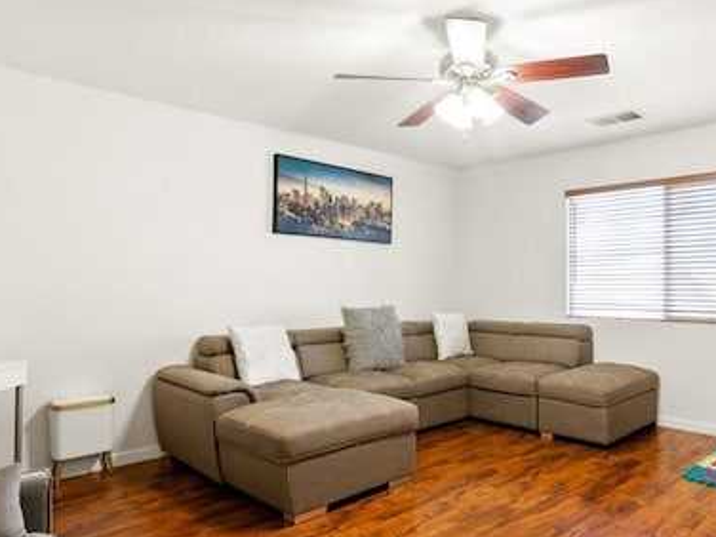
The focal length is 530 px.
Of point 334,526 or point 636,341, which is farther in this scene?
point 636,341

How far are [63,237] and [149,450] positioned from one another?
1.57m

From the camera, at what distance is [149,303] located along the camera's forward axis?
4042 millimetres

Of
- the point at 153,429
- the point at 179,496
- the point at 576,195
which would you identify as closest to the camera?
the point at 179,496

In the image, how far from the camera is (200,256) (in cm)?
428

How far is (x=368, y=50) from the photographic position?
2.99 m

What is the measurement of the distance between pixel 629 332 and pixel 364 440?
9.33 ft

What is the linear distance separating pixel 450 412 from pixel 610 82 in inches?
114

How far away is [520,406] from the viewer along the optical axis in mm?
4271

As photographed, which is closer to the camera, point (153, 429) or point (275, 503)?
point (275, 503)

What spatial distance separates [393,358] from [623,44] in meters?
3.03

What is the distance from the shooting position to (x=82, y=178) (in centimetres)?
382

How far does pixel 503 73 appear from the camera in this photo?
2561 mm

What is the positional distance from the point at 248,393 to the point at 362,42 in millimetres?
2139

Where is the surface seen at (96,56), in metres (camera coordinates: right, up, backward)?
(-1.46, 1.21, -3.31)

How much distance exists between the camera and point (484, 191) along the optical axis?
5.81 meters

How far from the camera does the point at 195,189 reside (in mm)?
4260

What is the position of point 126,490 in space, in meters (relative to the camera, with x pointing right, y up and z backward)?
(-1.36, -1.34, -3.42)

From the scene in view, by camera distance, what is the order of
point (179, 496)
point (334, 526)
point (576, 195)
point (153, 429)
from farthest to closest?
point (576, 195) → point (153, 429) → point (179, 496) → point (334, 526)

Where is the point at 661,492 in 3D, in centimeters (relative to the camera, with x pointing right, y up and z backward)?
(180, -132, -291)

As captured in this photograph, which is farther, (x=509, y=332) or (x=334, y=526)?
(x=509, y=332)

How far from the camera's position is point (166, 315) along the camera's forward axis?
4.11 m

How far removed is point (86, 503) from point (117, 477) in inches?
17.1
